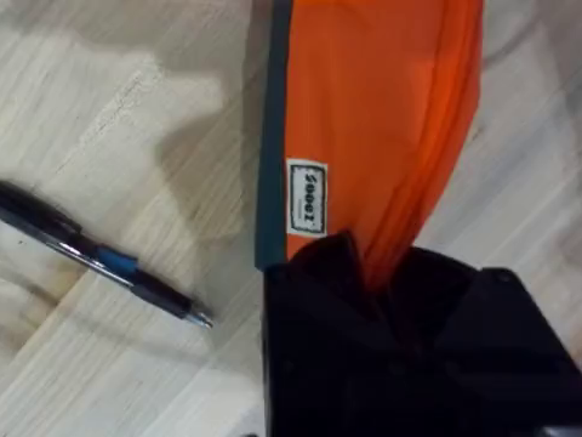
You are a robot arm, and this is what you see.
Q1. How far back from the lens is the pen at (80, 248) in centimeters? Round it.
A1. Around 22 cm

Q2. Please estimate how far the pen at (80, 248) lies from pixel (467, 239). In centimeters, please. Round it.
A2. Around 23 cm

Q3. Which is closer: pixel (129, 197), pixel (467, 239)?
A3. Pixel (129, 197)

